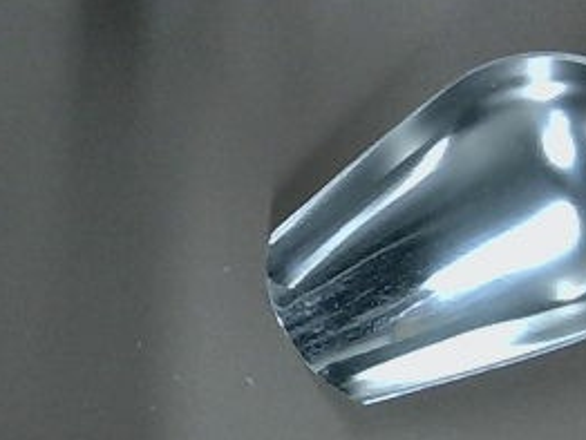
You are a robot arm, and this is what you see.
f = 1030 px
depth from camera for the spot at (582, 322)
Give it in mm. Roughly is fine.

352

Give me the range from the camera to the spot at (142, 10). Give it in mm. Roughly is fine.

390

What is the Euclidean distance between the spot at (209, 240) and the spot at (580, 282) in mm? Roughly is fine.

133

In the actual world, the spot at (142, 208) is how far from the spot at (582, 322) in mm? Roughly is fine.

163

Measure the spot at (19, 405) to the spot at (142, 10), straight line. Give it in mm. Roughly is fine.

156

